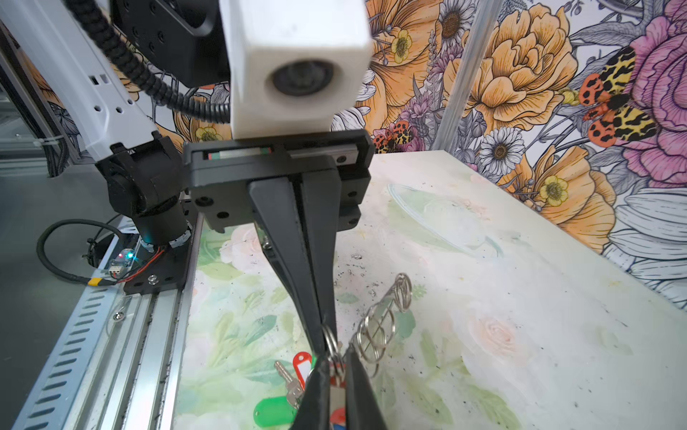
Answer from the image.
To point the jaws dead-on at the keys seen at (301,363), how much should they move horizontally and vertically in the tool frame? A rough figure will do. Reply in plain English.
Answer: Aligning the claw with the keys seen at (301,363) in the gripper frame takes 4 centimeters to the left and 16 centimeters down.
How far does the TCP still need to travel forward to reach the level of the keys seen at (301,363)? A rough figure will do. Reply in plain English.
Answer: Counting only the direction the gripper points, the keys seen at (301,363) are ahead of the jaw tips by 11 centimeters.
